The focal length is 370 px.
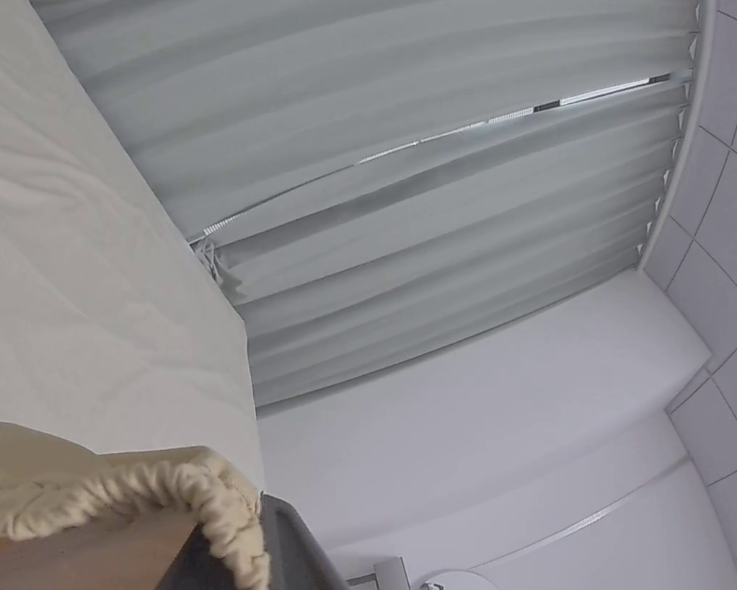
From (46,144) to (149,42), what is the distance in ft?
1.608

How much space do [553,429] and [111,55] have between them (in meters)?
2.727

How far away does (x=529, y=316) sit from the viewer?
2.440 meters

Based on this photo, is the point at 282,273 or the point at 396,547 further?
the point at 396,547

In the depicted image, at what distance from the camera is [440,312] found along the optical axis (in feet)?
6.742

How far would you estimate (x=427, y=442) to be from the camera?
2.183 metres

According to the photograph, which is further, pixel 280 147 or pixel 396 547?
pixel 396 547

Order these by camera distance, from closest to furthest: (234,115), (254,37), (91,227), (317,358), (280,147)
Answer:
(91,227)
(254,37)
(234,115)
(280,147)
(317,358)

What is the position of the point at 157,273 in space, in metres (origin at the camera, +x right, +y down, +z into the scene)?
(-0.554, -0.064, 0.886)

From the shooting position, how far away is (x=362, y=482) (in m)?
2.096

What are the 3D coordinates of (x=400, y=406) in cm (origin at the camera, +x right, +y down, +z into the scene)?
(20.9, 65.7, 224.6)

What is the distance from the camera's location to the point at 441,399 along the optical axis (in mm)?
2264

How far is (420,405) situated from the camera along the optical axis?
2.251 metres

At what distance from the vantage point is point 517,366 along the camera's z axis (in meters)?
2.331

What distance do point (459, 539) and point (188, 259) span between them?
226.2 cm

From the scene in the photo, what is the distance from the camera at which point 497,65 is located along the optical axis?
1220mm

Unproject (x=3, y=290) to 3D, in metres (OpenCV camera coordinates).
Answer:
(-0.463, -0.011, 0.330)

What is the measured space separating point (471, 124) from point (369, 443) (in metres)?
1.737

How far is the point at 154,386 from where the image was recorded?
66.2 centimetres

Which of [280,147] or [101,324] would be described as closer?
[101,324]

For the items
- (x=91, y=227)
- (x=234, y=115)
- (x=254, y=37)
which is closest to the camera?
(x=91, y=227)

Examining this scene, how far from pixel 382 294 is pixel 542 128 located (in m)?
1.010

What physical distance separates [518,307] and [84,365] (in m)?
2.263
